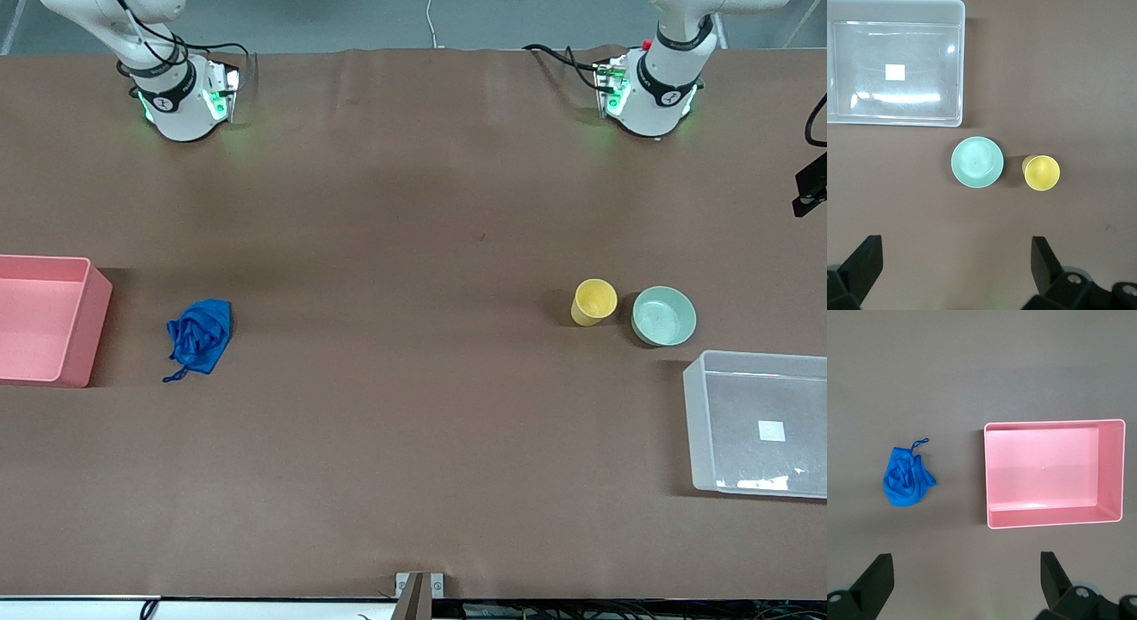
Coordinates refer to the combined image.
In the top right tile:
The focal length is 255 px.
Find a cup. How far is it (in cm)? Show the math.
Location: (1042, 173)
Opposite edges: (1022, 173), (1060, 173)
Apparent span = 1060 - 1022 = 38 px
Actual span ~ 8.2 cm
Distance from the camera = focal length * actual span / apparent span = 255 * 8.2 / 38 = 55.0 cm
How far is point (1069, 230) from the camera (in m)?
0.655
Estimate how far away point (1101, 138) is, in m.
0.616
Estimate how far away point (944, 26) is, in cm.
57.5
